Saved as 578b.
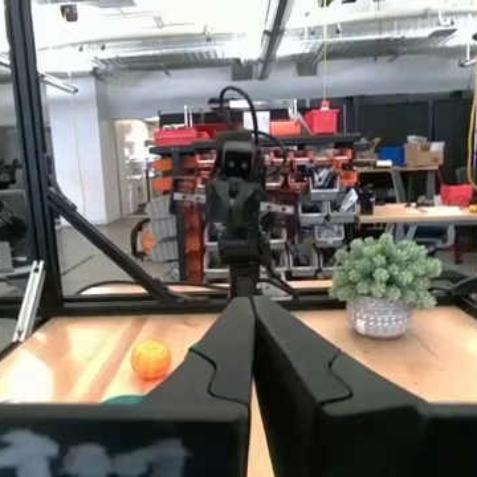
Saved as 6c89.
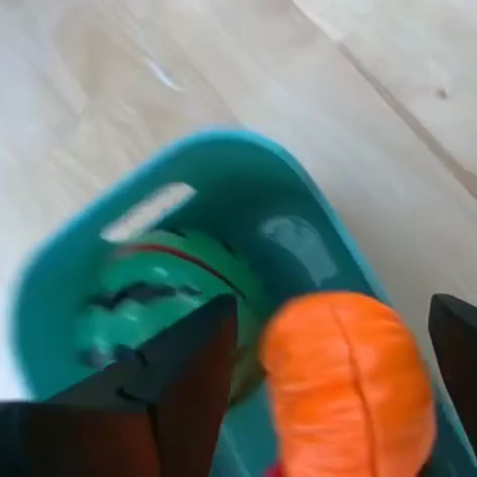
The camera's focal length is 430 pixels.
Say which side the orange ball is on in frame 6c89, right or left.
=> Right.
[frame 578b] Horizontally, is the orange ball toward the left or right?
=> Left.
